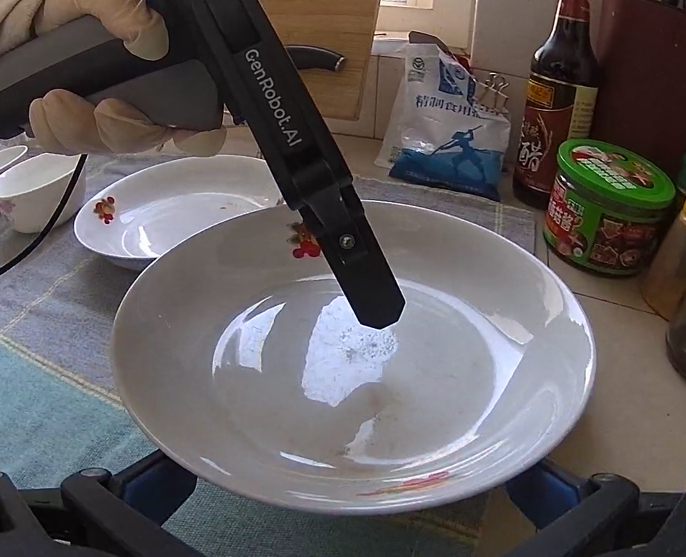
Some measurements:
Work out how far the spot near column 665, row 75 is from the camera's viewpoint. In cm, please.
33.1 cm

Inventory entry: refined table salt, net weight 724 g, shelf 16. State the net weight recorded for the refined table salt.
724 g

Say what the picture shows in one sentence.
The picture shows a white plate held by a gripper on a kitchen counter, with a gloved hand pointing a black tool at its centre.

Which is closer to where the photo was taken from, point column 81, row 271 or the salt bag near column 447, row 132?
Point column 81, row 271

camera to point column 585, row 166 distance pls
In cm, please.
33.6 cm

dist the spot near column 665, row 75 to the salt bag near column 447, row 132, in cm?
22.3 cm

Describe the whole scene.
A gloved hand holds a black gripper tool over a shiny white plate, while another gripper's jaws hold the plate from below. Another plate and some bowls sit on a blue and grey cloth to the left. A blue and white bag, a dark bottle and a green-lidded jar stand on the tiled counter behind.

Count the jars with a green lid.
There is one jar with a green lid.

